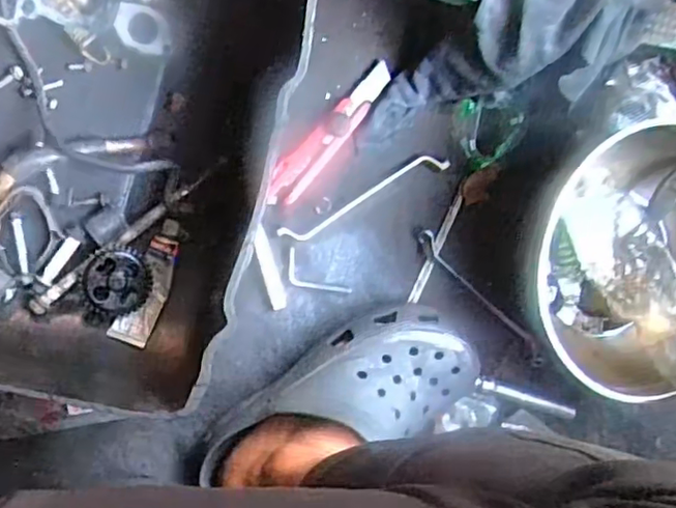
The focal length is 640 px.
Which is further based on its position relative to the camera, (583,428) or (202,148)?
(583,428)

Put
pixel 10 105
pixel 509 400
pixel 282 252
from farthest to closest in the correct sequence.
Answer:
1. pixel 509 400
2. pixel 282 252
3. pixel 10 105

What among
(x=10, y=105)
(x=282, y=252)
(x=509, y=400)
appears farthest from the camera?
(x=509, y=400)

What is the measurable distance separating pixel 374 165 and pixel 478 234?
14.3 cm

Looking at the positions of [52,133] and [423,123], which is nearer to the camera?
[52,133]

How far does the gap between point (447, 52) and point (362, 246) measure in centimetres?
19.4

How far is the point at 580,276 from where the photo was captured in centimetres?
64.3

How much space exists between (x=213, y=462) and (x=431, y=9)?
1.484 ft

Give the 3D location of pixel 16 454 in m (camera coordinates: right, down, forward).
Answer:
(-0.276, 0.172, 0.536)

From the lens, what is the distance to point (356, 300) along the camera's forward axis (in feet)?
2.027

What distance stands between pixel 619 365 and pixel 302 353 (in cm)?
30.9

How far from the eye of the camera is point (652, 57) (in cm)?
64.7

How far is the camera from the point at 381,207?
627 millimetres

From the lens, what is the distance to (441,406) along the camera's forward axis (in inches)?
23.64

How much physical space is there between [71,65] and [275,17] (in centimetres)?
17.8

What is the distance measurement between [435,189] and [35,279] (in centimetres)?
37.5

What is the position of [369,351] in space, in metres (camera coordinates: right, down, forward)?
(0.028, 0.088, 0.575)

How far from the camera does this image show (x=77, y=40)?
52.3 centimetres

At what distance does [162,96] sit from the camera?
0.558 meters

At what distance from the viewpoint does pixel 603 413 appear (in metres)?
0.684

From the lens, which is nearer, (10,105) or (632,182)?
(10,105)

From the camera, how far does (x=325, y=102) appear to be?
1.974ft

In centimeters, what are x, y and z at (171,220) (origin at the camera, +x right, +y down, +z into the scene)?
(-14.5, -2.9, 54.9)
